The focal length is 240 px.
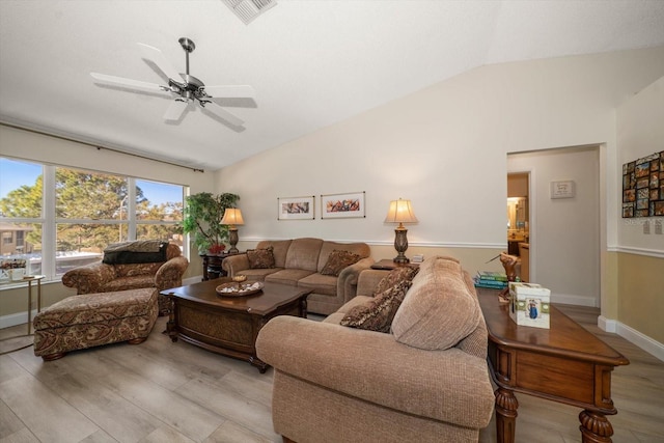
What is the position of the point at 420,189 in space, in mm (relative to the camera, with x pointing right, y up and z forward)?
(1213, 440, 3252)

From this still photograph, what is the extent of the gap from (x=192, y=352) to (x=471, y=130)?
12.9 ft

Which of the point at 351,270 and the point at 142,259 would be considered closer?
the point at 351,270

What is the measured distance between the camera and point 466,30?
2316 millimetres

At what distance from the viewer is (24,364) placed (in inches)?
78.2

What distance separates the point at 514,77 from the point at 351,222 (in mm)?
2679

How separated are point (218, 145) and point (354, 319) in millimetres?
3780

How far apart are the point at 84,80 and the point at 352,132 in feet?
9.93

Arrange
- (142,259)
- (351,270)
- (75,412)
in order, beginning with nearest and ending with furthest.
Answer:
(75,412) → (351,270) → (142,259)

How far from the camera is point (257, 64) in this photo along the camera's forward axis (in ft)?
7.71

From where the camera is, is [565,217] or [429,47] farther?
[565,217]

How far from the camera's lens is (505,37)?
2461 millimetres

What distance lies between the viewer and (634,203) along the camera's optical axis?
2.28 metres

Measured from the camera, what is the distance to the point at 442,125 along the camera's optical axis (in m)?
3.12

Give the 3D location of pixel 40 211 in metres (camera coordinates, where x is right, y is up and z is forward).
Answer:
(-3.71, 0.13, 3.03)

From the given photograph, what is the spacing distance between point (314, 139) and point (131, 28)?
2464mm

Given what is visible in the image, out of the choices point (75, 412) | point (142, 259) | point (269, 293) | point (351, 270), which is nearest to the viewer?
point (75, 412)

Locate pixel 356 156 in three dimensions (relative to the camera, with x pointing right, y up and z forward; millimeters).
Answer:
(374, 1002, 3646)

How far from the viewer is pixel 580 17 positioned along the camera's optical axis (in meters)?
2.17

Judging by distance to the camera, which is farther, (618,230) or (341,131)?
(341,131)

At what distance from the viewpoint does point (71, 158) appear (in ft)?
10.4

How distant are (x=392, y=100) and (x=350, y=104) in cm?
62

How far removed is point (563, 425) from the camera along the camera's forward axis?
4.65ft
